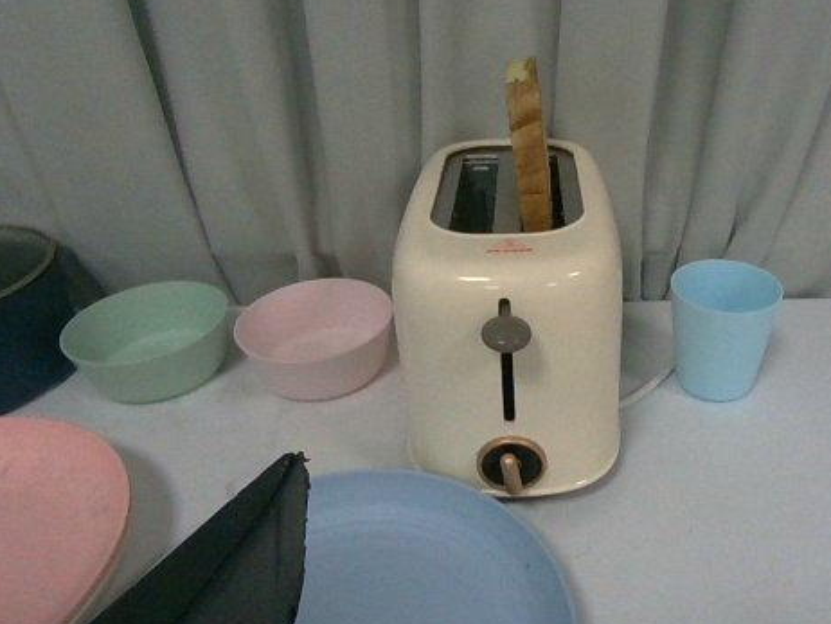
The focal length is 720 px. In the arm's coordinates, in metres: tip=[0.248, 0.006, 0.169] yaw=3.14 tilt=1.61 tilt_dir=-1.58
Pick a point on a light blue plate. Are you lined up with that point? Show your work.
Light blue plate: pixel (412, 603)
Spot straight below the gripper: below the picture
Offset right in the picture ≈ -0.068 m
Offset up in the picture ≈ 0.179 m
Picture right, in the arm's axes = (cos(yaw), sin(yaw)) = (cos(3.14), sin(3.14)) = (-1.000, 0.002)
Picture up, in the arm's axes = (-sin(yaw), cos(yaw)) = (-0.002, -1.000)
Move = offset right × picture right + offset up × picture up = -0.068 × (-1.000, 0.002) + 0.179 × (-0.002, -1.000) = (0.068, -0.179) m
New position = tip + move = (0.248, 0.006) + (0.068, -0.179) = (0.316, -0.173) m
Distance to move = √(0.068² + (-0.179)²) = 0.191 m
Lined up (within 0.02 m)? 0.191 ≥ 0.02, so no
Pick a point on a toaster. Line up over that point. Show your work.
Toaster: pixel (448, 324)
Spot straight below the gripper: below the picture
Offset right in the picture ≈ -0.045 m
Offset up in the picture ≈ 0.245 m
Picture right, in the arm's axes = (cos(yaw), sin(yaw)) = (cos(3.14), sin(3.14)) = (-1.000, 0.002)
Picture up, in the arm's axes = (-sin(yaw), cos(yaw)) = (-0.002, -1.000)
Move = offset right × picture right + offset up × picture up = -0.045 × (-1.000, 0.002) + 0.245 × (-0.002, -1.000) = (0.045, -0.245) m
New position = tip + move = (0.248, 0.006) + (0.045, -0.245) = (0.293, -0.239) m
Distance to move = √(0.045² + (-0.245)²) = 0.249 m
Already lined up (within 0.02 m)? 0.249 ≥ 0.02, so no
